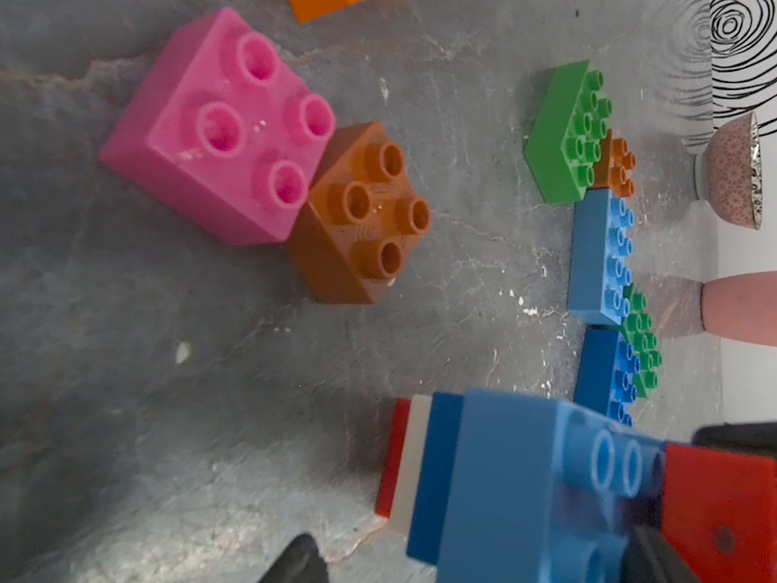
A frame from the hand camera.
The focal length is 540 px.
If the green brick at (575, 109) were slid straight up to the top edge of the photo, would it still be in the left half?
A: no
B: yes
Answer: A
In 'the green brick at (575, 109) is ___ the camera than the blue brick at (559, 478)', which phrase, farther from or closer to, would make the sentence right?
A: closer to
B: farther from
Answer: B
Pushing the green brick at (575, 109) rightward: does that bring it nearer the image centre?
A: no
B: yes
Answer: A
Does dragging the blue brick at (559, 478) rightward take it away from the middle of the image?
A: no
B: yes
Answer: B
